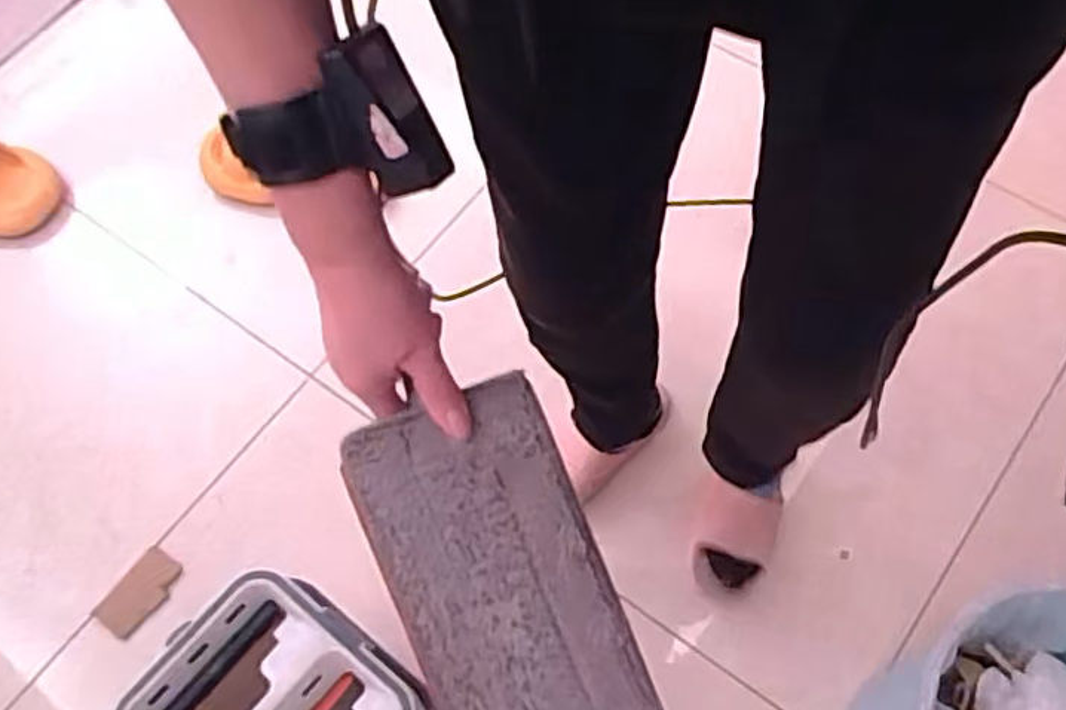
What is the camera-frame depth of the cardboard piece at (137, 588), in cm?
109.1
